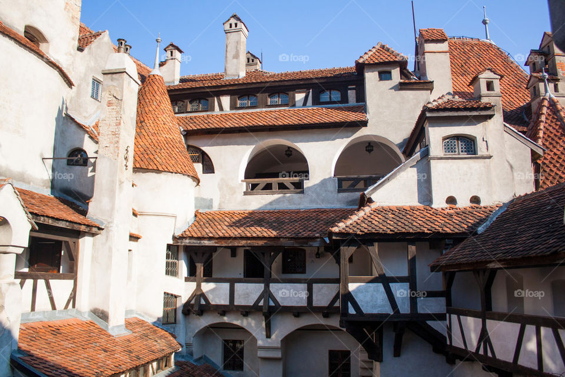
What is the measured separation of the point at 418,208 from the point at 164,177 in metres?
7.75

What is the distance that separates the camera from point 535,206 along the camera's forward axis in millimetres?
11188

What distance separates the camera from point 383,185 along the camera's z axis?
13836mm

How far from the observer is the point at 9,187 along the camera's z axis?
9047 millimetres

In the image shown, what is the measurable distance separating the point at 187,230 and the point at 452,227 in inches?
319

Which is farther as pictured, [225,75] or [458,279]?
[225,75]

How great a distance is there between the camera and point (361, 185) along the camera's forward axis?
17781 mm

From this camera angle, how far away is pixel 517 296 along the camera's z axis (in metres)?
10.9

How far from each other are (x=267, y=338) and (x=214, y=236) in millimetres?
3559

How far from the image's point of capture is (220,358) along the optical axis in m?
16.9

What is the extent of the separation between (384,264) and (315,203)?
183 inches

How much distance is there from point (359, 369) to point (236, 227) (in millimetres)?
5973

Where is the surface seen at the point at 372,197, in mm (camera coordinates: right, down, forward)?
(2487, 251, 13836)

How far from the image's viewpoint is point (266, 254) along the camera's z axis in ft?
50.6

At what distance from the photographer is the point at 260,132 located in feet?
59.6

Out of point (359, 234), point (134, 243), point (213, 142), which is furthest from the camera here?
point (213, 142)

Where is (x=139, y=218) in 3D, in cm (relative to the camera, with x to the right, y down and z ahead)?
(-441, 92, 1553)

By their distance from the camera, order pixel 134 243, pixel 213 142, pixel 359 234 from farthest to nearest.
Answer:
pixel 213 142
pixel 134 243
pixel 359 234

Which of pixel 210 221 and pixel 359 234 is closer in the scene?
pixel 359 234

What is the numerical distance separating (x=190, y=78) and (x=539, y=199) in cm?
1612

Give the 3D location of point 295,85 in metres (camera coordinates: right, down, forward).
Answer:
(0.48, -3.87, 18.92)

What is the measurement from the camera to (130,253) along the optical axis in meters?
14.8

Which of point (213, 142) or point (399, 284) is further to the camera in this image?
point (213, 142)
